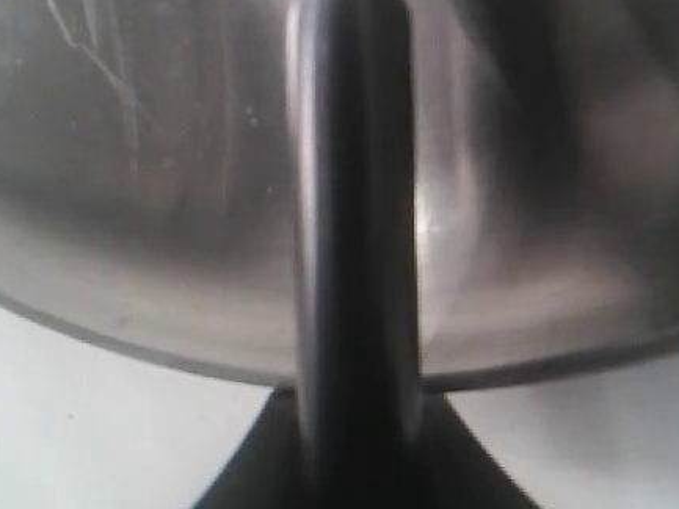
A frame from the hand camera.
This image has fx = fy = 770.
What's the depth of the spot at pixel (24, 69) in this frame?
~12.9cm
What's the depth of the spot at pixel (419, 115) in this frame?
~10.6cm
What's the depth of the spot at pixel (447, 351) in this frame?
~12.1cm
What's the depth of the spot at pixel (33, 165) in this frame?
~13.9cm
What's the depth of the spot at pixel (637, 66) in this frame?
~9.3cm
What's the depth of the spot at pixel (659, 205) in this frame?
~9.9cm
